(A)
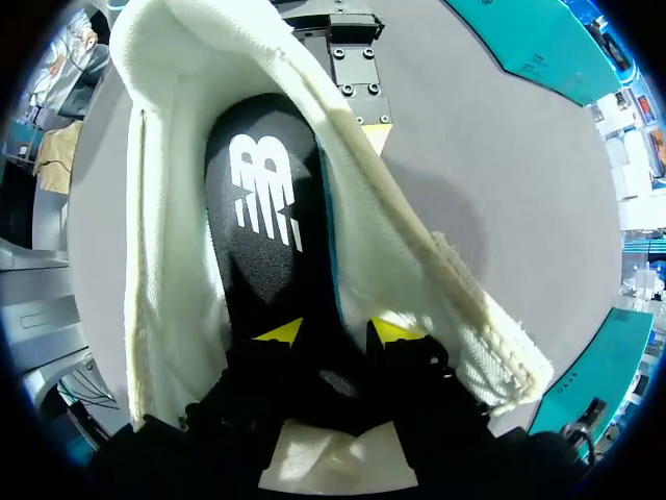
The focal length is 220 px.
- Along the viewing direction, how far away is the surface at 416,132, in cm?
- 13.6 centimetres
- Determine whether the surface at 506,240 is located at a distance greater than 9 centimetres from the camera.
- yes
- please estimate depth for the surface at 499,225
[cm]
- 13.6 centimetres
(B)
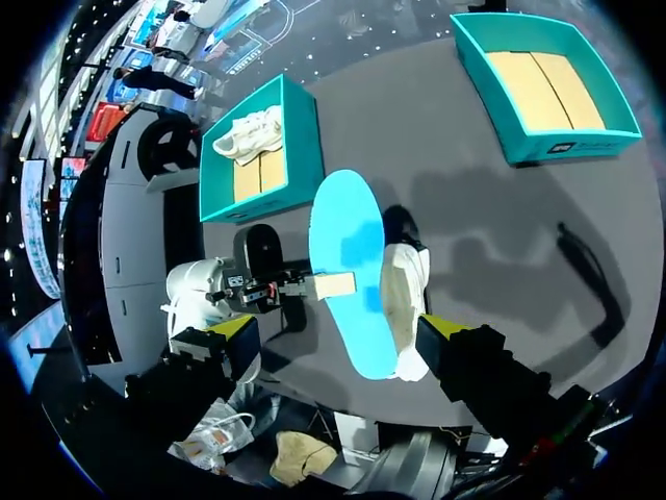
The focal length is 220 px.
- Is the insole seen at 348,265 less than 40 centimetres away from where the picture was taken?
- yes
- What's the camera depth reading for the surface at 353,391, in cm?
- 49.0 centimetres
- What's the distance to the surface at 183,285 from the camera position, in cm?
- 30.3 centimetres
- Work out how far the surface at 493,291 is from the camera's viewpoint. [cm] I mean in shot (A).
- 13.5 centimetres
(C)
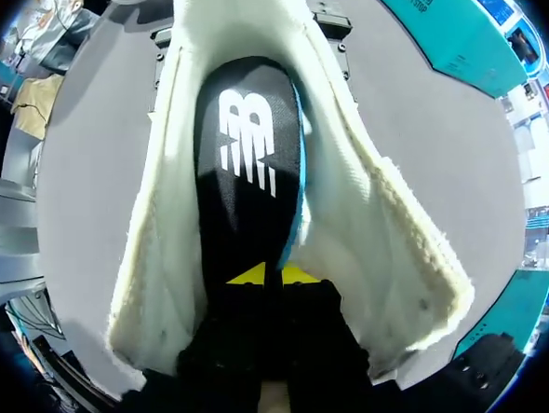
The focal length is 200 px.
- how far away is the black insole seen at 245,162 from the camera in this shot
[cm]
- 9.6 centimetres
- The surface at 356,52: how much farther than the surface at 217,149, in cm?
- 5.9 centimetres
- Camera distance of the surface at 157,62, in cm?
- 8.1 centimetres
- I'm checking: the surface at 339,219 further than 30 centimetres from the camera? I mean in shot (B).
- no
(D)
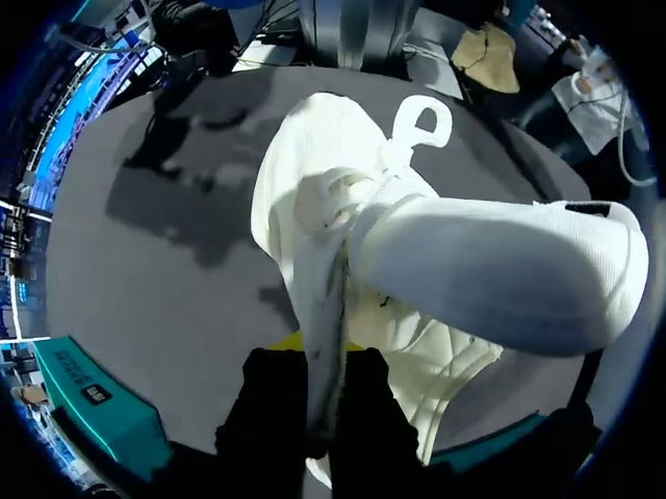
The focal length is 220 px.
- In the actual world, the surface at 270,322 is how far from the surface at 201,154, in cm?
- 24.9 centimetres
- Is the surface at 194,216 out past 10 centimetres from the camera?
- yes
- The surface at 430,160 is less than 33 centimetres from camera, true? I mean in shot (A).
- yes
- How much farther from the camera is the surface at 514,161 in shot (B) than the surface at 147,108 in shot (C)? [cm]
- 15.6 centimetres
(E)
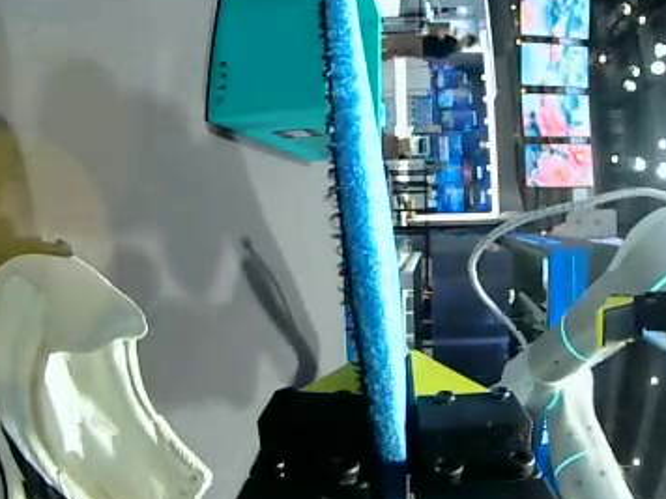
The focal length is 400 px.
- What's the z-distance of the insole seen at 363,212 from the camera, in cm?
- 6.2 centimetres
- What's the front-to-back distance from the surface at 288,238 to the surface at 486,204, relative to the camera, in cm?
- 534.2 centimetres
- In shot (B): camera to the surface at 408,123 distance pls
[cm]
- 41.0 centimetres
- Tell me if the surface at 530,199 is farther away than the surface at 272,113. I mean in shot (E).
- yes
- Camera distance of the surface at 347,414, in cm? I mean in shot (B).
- 50.1 centimetres
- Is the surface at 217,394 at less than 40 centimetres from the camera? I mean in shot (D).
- yes
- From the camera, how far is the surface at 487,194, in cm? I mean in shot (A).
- 13.6 centimetres
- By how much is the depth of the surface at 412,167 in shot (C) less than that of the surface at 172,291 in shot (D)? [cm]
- 8.9 centimetres
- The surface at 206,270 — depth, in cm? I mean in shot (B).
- 28.5 centimetres
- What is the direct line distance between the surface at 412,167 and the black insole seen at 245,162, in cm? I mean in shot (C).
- 15.3 centimetres
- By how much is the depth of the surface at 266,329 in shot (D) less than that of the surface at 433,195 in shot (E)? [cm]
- 598.7 centimetres
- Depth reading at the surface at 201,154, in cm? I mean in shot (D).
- 26.0 centimetres
